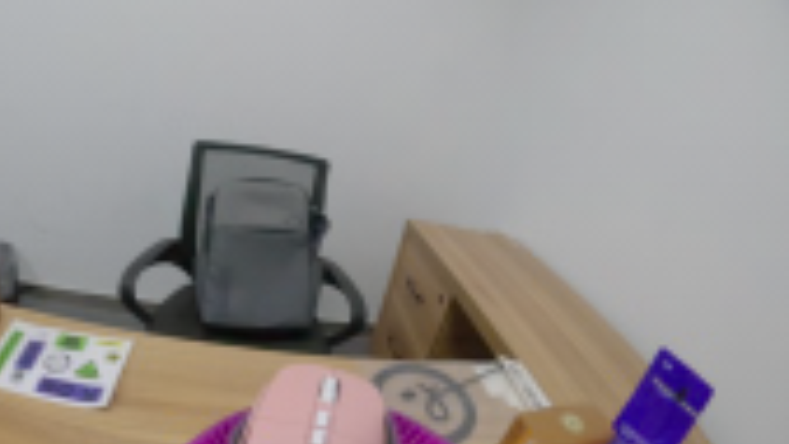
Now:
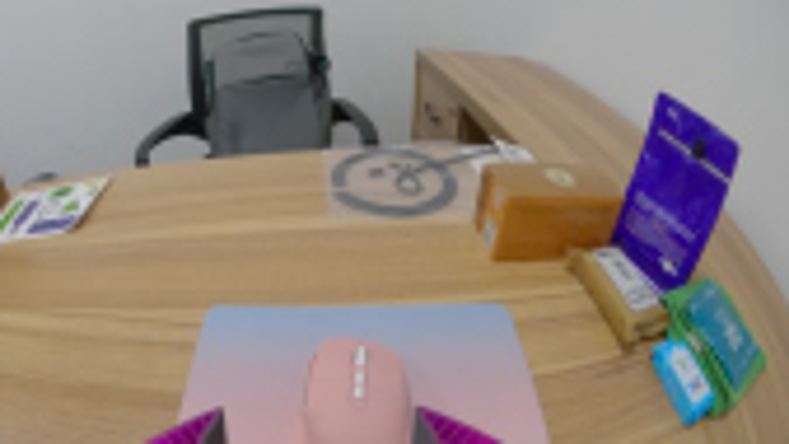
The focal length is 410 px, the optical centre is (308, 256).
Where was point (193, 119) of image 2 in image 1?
[182, 248]
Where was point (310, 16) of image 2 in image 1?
[316, 167]
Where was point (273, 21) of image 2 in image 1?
[279, 164]
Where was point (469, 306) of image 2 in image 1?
out of view
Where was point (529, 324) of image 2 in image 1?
out of view
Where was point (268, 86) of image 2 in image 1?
[267, 238]
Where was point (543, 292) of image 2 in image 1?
out of view
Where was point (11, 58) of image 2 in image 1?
[0, 106]
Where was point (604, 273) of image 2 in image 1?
out of view
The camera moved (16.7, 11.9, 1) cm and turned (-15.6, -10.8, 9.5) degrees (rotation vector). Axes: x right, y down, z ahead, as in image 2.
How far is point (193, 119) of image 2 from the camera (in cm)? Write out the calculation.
Same point in image 1: (182, 248)
Lens distortion: too large to triangulate
Depth by eye ≈ 117.2 cm
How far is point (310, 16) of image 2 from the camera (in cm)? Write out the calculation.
Same point in image 1: (316, 167)
Lens distortion: too large to triangulate
Depth by eye ≈ 109.2 cm
